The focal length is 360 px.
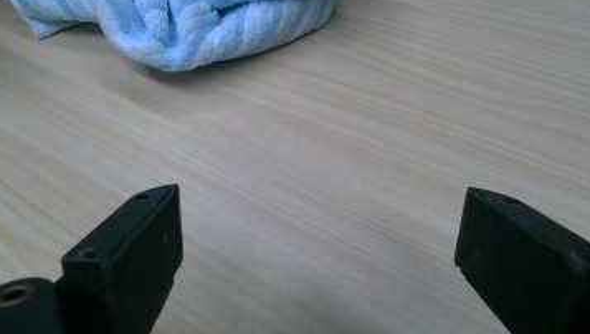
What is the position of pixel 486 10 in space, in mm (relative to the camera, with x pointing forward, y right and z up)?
(259, 135, 110)

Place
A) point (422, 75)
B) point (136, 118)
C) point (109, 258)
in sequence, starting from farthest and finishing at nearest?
1. point (422, 75)
2. point (136, 118)
3. point (109, 258)

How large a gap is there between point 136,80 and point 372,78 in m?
0.14

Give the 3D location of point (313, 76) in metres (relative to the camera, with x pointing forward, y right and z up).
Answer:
(0.209, 0.010, 0.052)

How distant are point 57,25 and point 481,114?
25.9 centimetres

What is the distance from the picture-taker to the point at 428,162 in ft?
0.57

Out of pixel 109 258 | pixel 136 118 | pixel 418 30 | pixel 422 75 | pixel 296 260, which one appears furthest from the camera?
pixel 418 30

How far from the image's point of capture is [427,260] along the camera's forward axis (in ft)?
0.47

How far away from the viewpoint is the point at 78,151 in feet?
0.56

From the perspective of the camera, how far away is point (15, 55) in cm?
21.2

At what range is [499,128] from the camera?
0.19 metres

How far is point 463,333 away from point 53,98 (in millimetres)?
223

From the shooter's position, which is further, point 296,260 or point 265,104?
point 265,104

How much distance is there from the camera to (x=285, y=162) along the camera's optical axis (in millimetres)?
170

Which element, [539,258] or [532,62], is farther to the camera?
[532,62]

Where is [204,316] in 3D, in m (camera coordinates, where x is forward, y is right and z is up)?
(0.127, -0.033, -0.054)

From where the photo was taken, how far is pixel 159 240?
0.268ft

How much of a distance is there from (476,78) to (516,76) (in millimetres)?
24

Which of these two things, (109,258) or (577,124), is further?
(577,124)

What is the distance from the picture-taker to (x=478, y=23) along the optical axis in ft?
0.82

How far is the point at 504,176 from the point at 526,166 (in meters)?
0.01

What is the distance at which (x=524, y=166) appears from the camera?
17.5 centimetres

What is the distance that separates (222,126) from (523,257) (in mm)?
143
